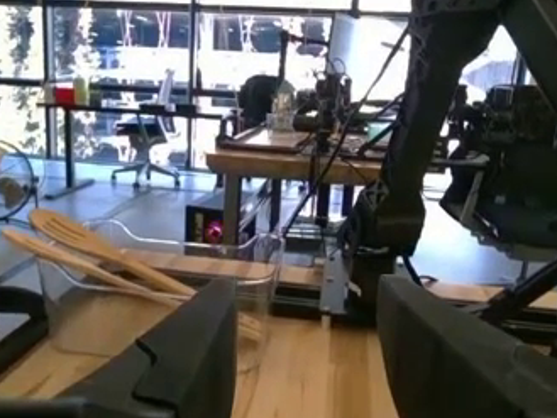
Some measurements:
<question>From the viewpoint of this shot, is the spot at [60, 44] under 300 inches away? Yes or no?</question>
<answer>Yes.</answer>
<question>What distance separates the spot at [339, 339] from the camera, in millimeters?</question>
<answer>Roughly 648 millimeters.</answer>
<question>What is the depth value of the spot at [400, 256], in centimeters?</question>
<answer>Roughly 67.1 centimeters.</answer>
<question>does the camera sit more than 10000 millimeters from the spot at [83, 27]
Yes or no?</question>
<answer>No.</answer>
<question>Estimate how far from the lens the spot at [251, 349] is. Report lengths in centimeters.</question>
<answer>Roughly 59.3 centimeters.</answer>
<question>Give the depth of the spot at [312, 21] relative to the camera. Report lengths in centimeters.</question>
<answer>Roughly 434.2 centimeters.</answer>
